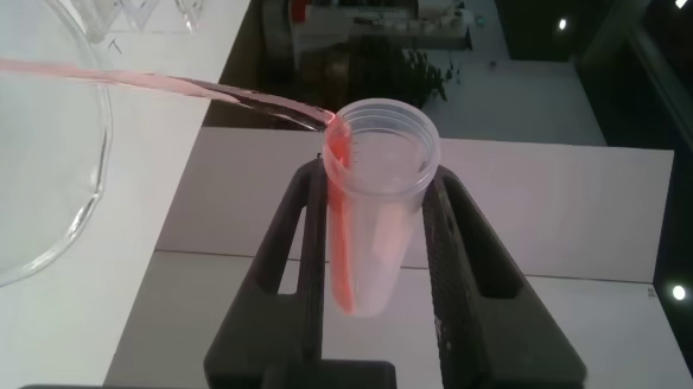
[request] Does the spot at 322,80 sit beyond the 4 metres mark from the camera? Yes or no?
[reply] no
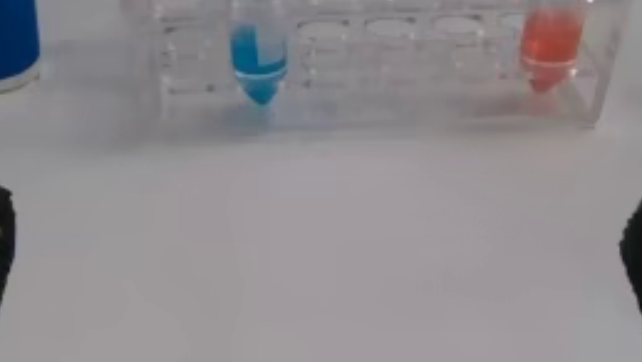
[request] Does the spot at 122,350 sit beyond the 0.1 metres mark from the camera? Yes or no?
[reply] yes
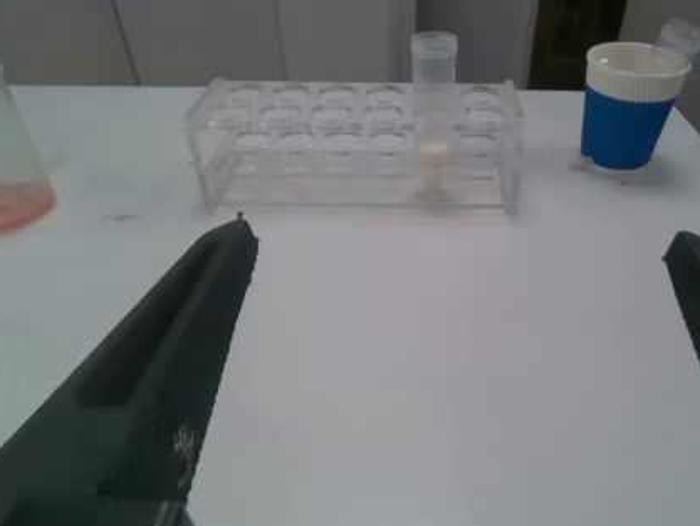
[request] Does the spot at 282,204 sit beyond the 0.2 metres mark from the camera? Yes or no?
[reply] yes
